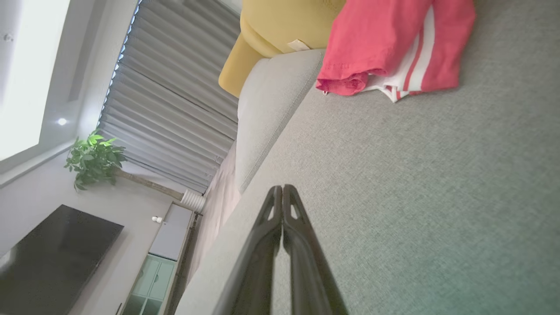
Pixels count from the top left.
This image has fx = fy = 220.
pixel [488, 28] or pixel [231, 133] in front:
Pixel [488, 28]
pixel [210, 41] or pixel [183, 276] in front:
Pixel [183, 276]
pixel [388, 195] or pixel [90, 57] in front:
Pixel [388, 195]
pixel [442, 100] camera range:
0.16 m
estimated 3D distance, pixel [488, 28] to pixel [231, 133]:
3.96 m
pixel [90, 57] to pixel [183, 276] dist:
3.35 m
